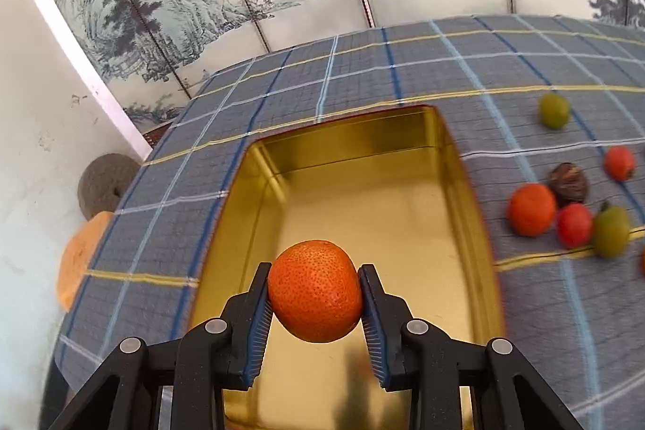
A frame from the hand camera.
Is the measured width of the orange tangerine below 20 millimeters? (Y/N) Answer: N
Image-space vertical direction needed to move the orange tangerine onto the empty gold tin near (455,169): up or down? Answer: up
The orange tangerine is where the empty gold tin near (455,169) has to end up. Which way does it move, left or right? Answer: left
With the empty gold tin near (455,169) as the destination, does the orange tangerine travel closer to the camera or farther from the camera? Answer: farther
